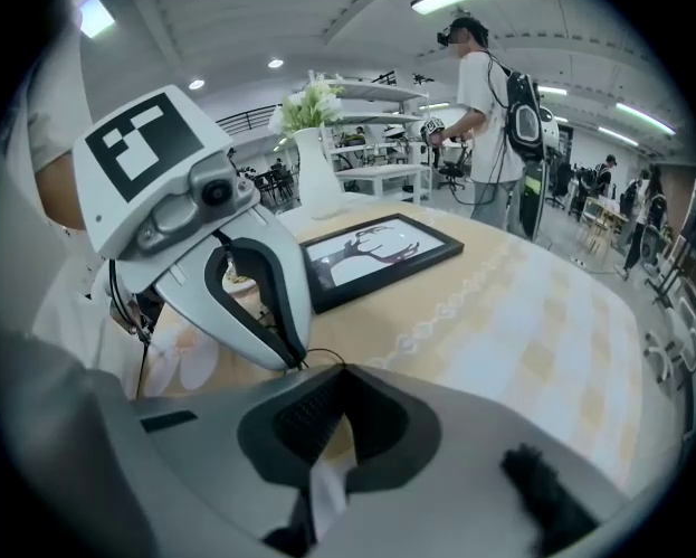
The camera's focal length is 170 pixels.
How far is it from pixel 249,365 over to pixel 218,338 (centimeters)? 6.8 centimeters
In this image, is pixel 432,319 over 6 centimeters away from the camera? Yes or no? Yes
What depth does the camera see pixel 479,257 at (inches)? 7.6 inches
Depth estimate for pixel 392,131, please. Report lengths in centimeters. 193.5 centimeters
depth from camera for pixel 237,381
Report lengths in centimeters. 12.1 centimeters
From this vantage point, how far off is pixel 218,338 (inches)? 3.3 inches
